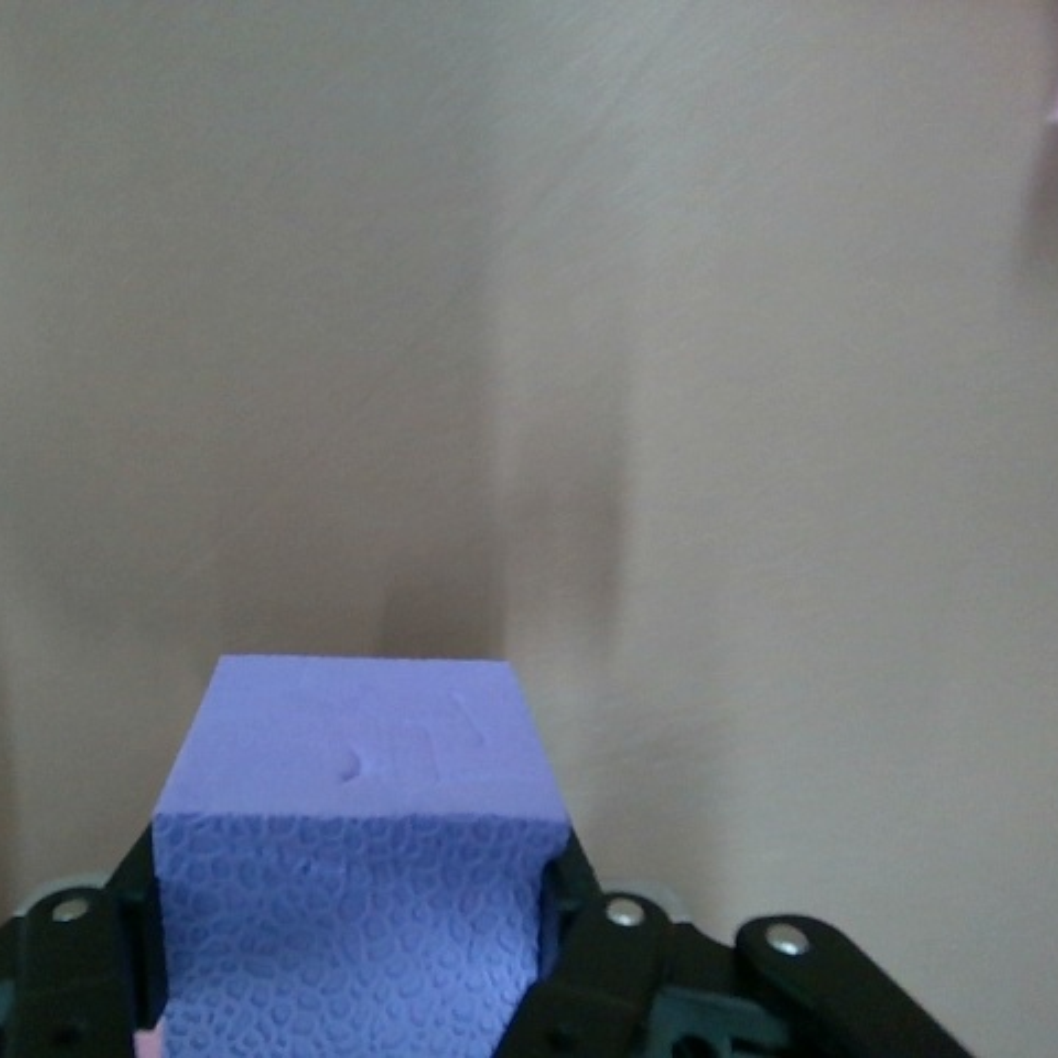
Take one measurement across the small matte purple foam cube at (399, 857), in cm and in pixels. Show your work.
Physical size ~ 5.9 cm
Edges: (157, 857), (554, 857)
Size in the image = 554 - 157 = 397 px
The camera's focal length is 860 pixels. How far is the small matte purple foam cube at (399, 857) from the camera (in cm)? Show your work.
Distance from the camera = focal length * physical size / size in the image = 860 * 5.9 / 397 = 12.8 cm
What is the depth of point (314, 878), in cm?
12.6
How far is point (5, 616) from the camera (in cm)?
20.5
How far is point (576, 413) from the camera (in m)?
0.191
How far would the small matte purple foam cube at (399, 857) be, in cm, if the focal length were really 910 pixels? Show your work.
Distance from the camera = focal length * physical size / size in the image = 910 * 5.9 / 397 = 13.5 cm
